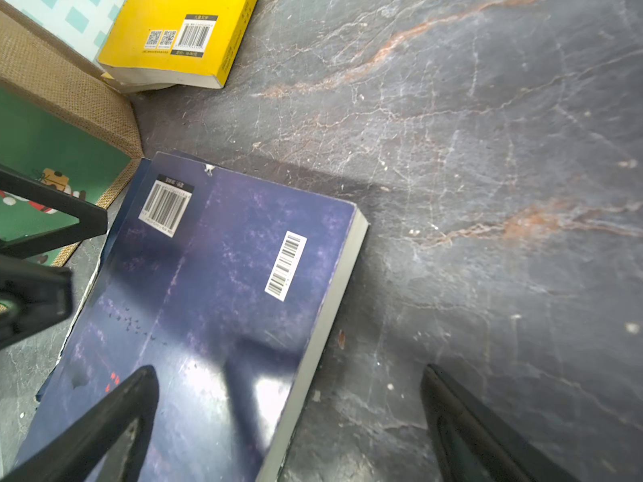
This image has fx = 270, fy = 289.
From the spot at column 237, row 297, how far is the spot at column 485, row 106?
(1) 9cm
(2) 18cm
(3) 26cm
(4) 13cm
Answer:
(4)
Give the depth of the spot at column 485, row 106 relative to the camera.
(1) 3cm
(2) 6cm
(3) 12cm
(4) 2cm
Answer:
(3)
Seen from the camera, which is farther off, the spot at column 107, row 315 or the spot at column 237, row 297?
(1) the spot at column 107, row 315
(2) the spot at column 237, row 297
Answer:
(1)
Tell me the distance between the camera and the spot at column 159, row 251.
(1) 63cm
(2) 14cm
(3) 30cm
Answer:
(2)
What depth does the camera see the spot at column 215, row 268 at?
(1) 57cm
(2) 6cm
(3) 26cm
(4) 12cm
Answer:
(4)
